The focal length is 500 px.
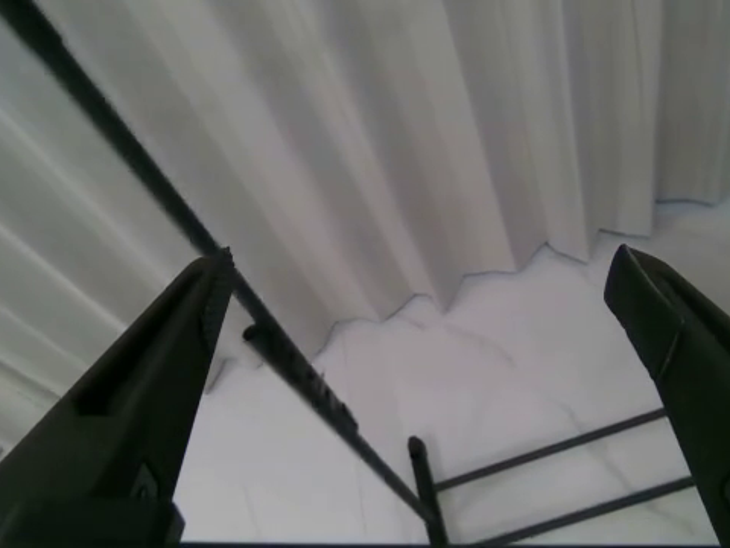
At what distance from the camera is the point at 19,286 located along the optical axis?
3.982 ft

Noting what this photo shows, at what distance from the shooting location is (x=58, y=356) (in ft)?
4.550

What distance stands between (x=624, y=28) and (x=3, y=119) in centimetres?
121.0

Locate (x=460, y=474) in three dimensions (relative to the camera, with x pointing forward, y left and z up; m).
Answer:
(1.103, -0.215, -0.453)

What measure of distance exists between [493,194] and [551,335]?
0.391m

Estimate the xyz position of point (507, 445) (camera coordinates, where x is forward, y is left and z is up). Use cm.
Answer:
(110.4, -32.3, -38.9)

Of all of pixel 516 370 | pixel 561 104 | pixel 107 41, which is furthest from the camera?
pixel 516 370

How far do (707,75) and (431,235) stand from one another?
2.355 feet

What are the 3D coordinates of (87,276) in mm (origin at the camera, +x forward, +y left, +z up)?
(1223, 679, -6)

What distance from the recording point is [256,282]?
1281mm

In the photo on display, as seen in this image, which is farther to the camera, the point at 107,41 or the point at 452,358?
the point at 452,358

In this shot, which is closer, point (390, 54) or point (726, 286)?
point (390, 54)

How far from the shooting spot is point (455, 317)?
1.393 m

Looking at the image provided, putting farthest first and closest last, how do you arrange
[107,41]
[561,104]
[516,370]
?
[516,370] > [561,104] > [107,41]

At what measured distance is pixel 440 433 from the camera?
3.889 ft

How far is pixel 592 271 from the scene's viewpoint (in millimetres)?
1322

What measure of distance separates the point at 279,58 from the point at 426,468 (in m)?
0.923

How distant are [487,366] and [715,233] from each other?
695 mm

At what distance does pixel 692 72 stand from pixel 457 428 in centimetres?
97.1

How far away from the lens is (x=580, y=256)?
52.44 inches

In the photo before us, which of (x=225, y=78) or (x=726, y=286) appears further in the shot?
(x=726, y=286)

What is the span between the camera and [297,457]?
1.286 meters

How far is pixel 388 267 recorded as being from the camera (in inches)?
53.89
